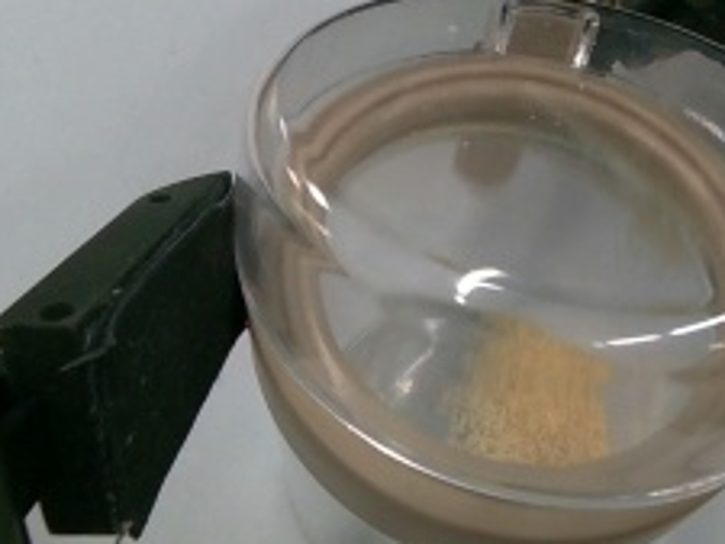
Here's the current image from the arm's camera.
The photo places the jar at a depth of 9 cm.
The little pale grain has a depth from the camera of 8 cm.
